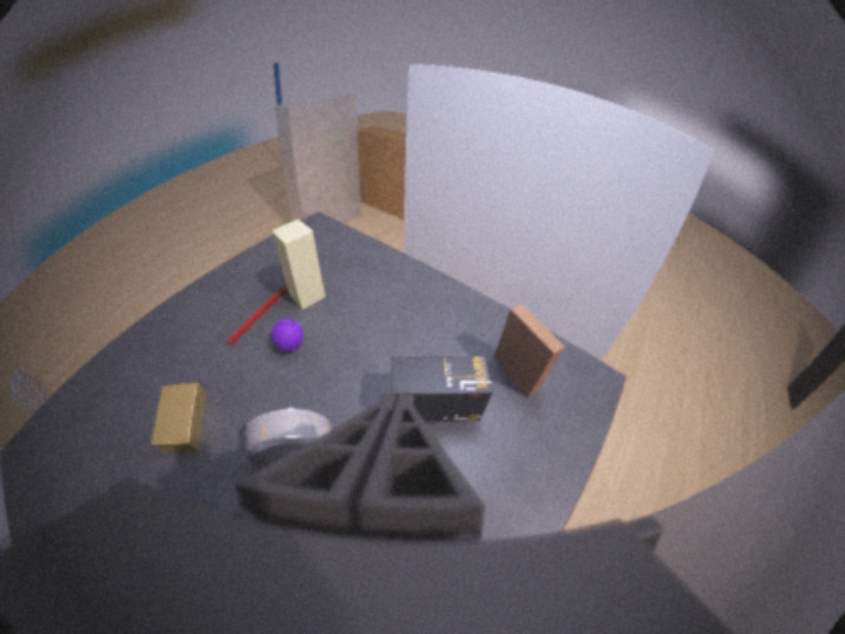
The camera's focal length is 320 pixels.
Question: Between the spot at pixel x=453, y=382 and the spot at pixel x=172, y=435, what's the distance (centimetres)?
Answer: 32.3 centimetres

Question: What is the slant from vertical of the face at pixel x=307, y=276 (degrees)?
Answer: 0 degrees

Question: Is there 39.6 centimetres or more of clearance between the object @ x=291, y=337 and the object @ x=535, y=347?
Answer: nope

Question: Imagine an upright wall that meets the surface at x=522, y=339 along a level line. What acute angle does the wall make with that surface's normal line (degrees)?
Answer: 90 degrees

